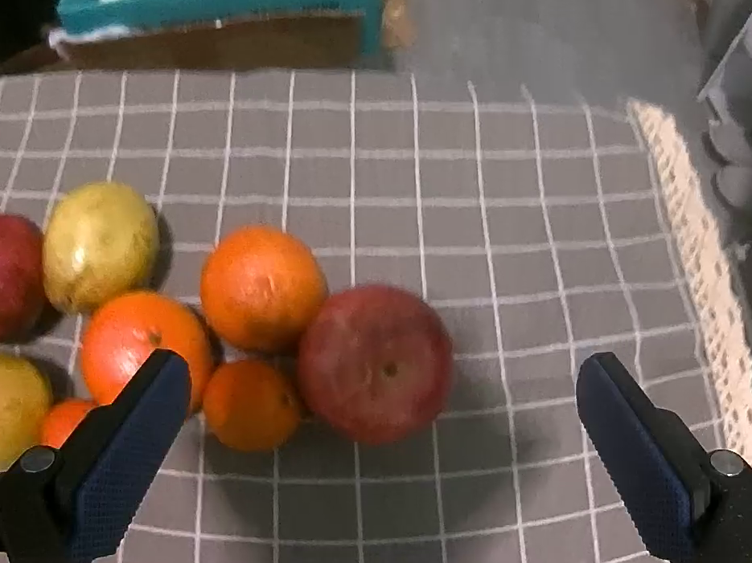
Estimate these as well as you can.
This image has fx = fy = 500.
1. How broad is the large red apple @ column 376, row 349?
2.7 inches
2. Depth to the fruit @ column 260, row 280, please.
8.7 inches
